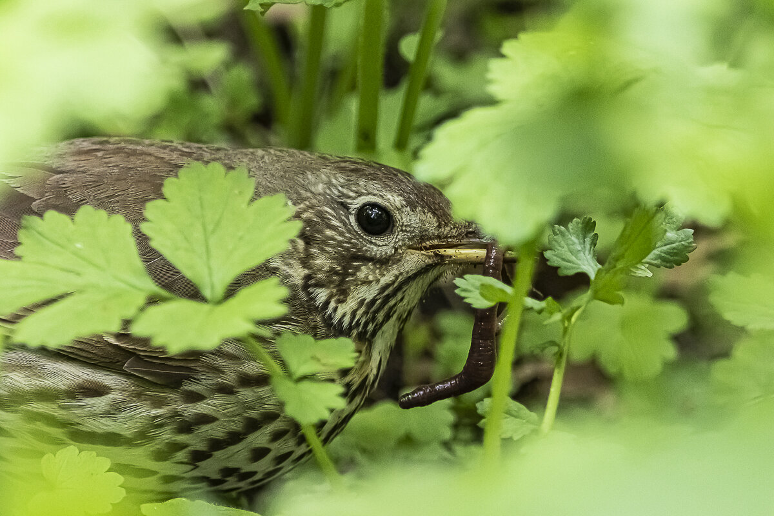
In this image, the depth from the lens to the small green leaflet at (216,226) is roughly twenty-two centimetres.
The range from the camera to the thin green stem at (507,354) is twenty-three centimetres.
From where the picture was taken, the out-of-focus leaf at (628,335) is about thirty-one centimetres away.
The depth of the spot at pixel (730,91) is twenty-two centimetres.
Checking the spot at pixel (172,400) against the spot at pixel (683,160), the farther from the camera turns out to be the spot at pixel (172,400).
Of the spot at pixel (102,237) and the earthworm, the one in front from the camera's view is the spot at pixel (102,237).
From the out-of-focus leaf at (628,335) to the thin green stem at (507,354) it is eight centimetres.
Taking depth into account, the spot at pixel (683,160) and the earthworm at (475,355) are nine centimetres apart.
